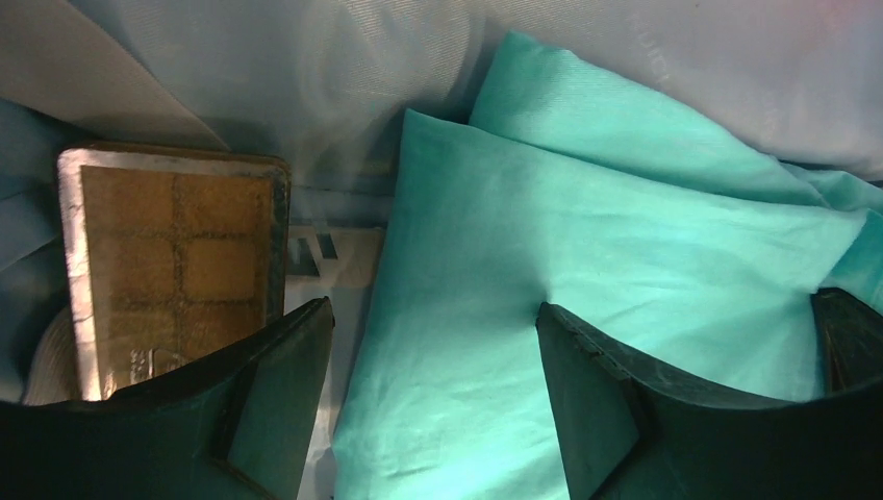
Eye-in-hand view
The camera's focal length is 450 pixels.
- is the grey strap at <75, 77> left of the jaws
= yes
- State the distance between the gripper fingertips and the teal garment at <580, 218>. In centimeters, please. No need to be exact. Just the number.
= 6
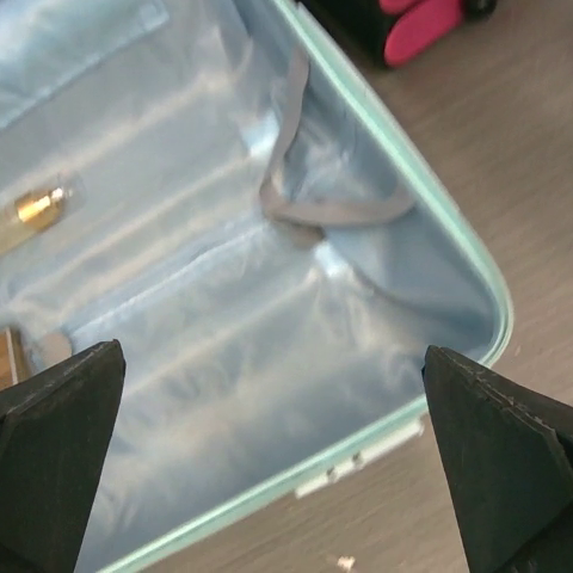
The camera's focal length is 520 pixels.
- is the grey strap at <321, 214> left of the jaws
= no
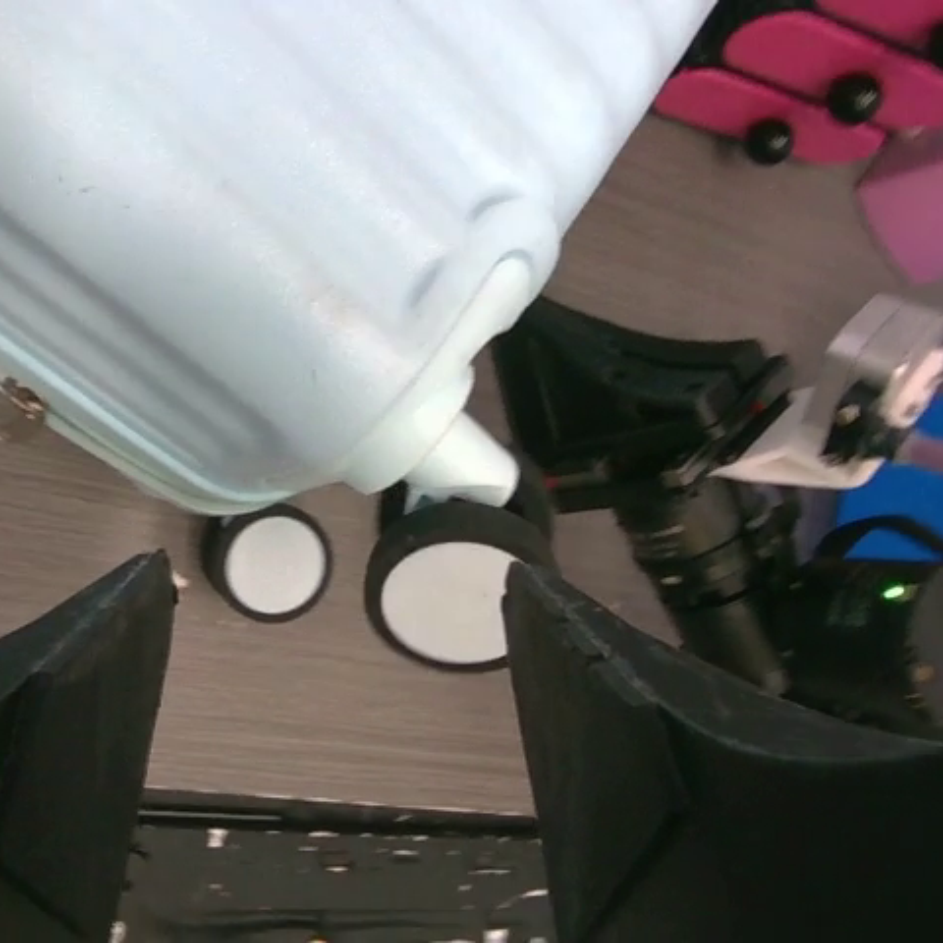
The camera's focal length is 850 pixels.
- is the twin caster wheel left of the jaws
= no
